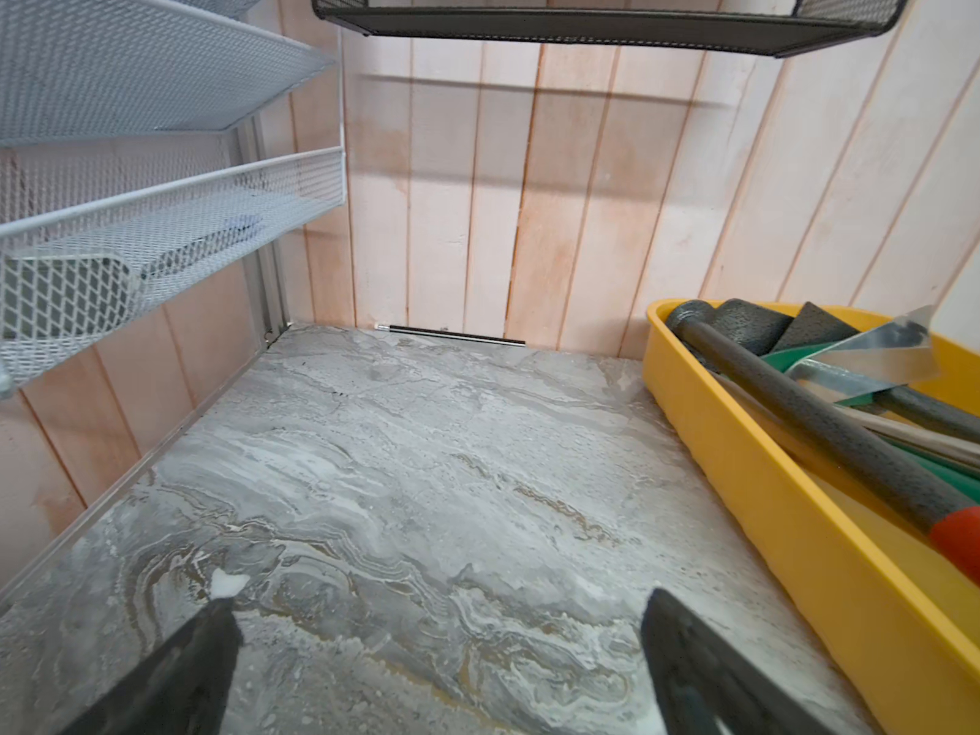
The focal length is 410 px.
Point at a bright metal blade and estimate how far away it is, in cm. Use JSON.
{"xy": [892, 346], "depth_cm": 33.5}
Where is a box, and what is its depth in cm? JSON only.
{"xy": [753, 509], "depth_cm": 24.4}
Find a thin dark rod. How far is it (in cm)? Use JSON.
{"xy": [452, 334], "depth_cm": 48.0}
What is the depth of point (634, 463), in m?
0.315
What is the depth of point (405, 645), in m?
0.205
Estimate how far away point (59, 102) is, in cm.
20.3
